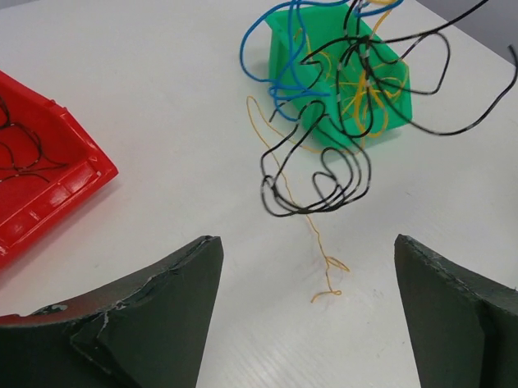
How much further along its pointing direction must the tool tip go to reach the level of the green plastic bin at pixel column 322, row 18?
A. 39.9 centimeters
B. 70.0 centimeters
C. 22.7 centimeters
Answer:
A
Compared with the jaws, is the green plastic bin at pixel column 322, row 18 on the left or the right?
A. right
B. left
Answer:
A
